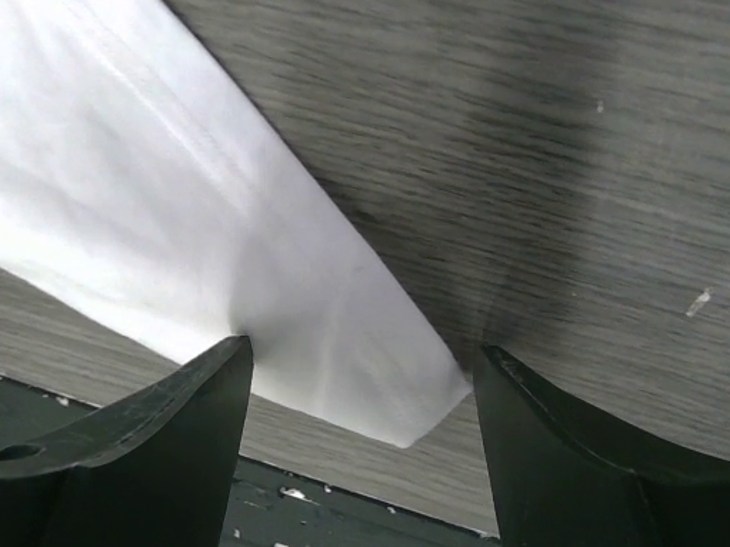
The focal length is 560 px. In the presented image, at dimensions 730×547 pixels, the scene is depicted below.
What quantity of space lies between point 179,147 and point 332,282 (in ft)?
0.170

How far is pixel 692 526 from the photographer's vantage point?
1.98 inches

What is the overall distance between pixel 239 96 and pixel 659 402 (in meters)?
0.135

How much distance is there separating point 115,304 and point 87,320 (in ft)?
0.095

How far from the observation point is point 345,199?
0.145 meters

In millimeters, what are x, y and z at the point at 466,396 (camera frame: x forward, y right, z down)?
(159, 29, 35)

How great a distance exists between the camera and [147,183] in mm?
146

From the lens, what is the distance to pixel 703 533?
0.166ft

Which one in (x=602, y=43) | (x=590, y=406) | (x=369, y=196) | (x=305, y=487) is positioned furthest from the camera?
(x=305, y=487)

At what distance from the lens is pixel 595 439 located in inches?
3.18

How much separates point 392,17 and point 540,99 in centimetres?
3.8

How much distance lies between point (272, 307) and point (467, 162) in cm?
6.5

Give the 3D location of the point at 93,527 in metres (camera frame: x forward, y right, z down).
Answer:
(0.066, -0.032, 0.030)

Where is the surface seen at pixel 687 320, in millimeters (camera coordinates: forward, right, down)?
(137, 80, 12)

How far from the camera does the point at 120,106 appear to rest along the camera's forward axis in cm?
14.0

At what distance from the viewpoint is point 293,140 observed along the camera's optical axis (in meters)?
0.142

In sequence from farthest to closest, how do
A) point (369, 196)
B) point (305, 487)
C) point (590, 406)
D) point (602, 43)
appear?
point (305, 487) > point (369, 196) > point (602, 43) > point (590, 406)

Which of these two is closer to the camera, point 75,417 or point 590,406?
point 590,406

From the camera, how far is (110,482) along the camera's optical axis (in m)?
0.070

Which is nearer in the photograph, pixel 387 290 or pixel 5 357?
pixel 387 290

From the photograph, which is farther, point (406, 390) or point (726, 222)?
point (406, 390)

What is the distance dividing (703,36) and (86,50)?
5.46 inches

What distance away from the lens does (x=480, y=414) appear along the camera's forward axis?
0.463 feet
